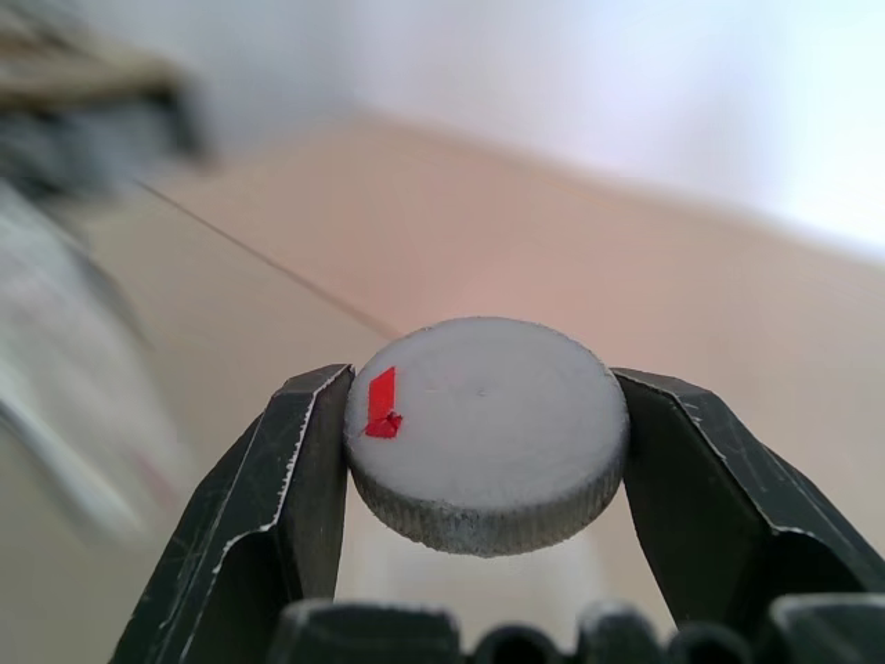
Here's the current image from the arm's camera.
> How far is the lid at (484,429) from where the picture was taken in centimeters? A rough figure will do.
9
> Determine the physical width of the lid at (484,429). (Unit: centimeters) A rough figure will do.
4
